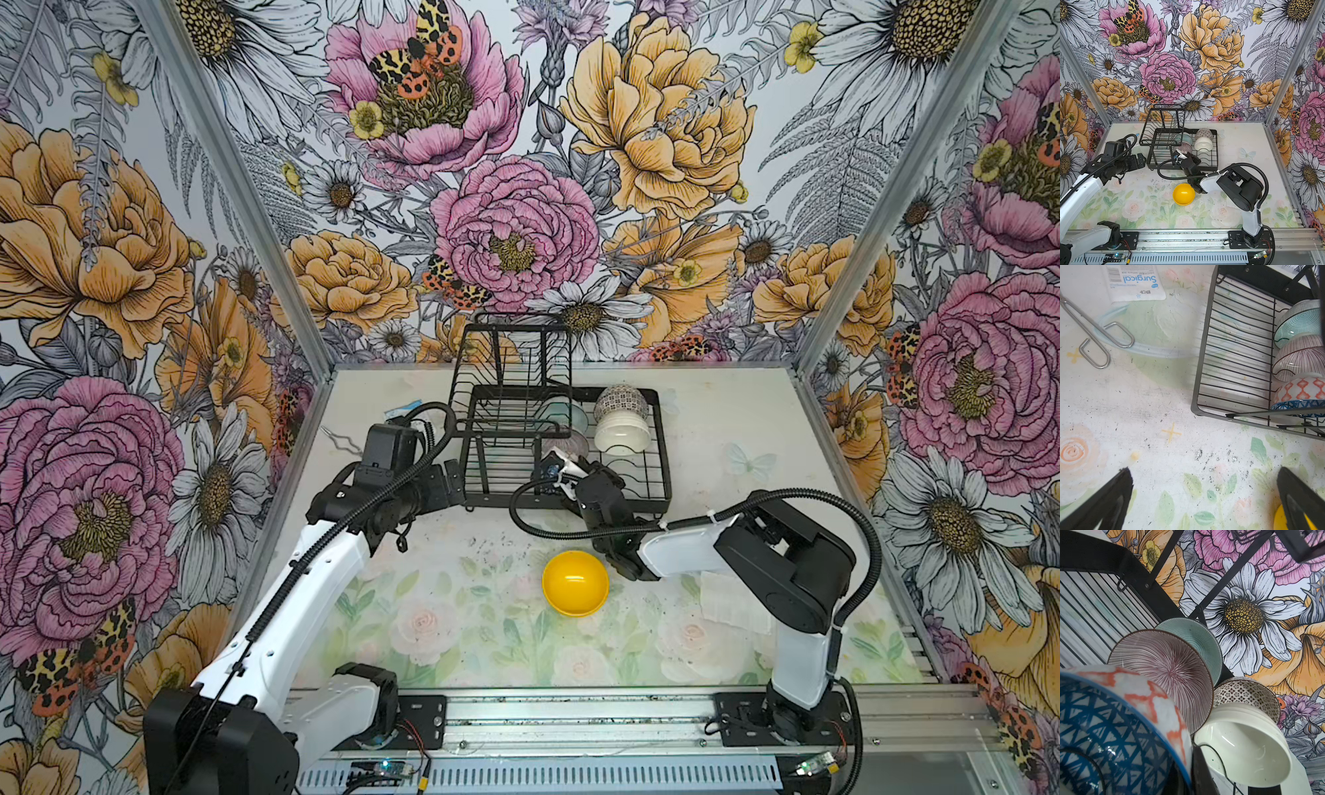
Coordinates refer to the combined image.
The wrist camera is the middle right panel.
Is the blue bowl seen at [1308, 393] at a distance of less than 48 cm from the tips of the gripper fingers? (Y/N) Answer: Y
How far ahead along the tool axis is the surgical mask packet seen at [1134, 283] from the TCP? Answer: 26.3 cm or so.
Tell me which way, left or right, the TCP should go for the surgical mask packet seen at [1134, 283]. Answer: Looks like left.
